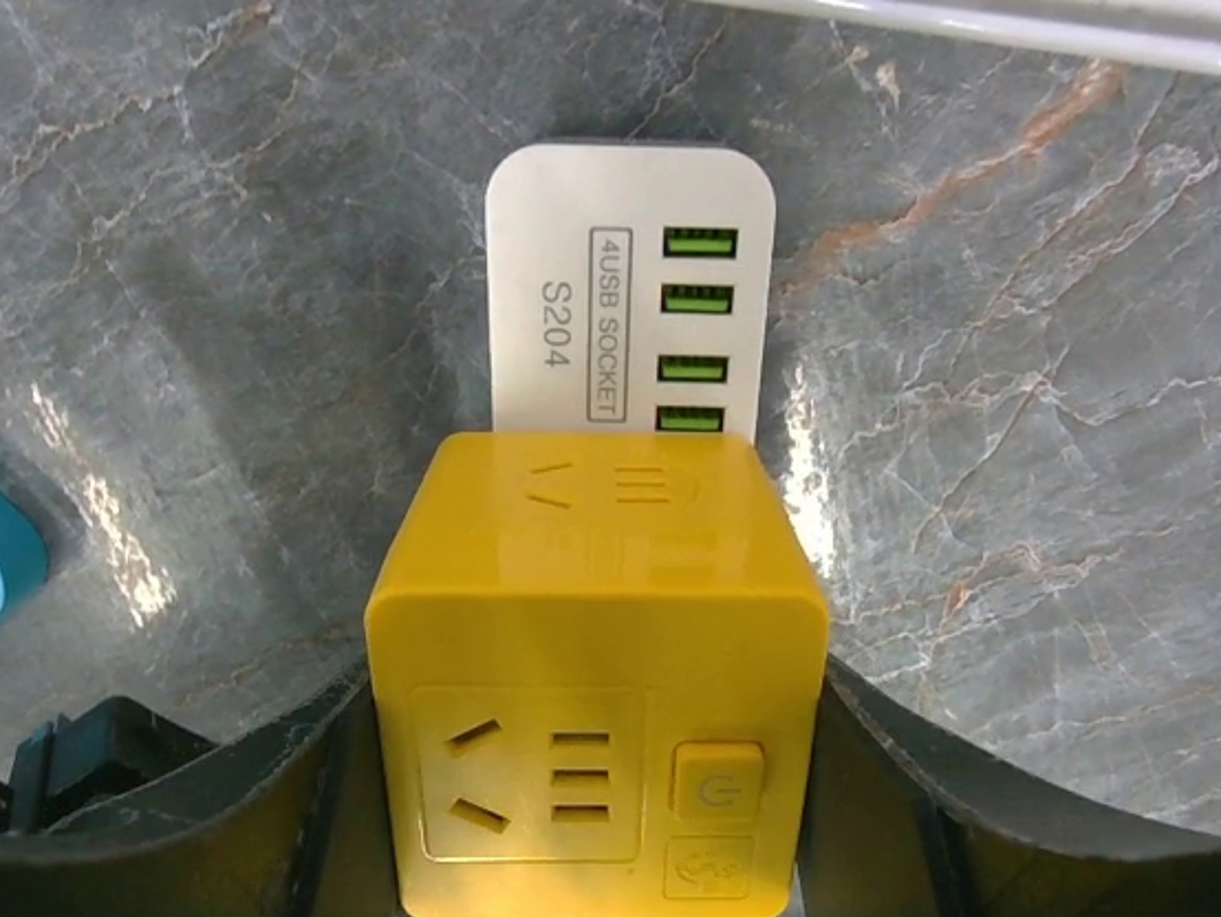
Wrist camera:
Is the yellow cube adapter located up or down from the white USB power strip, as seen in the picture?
Down
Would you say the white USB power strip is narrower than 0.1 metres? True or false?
True
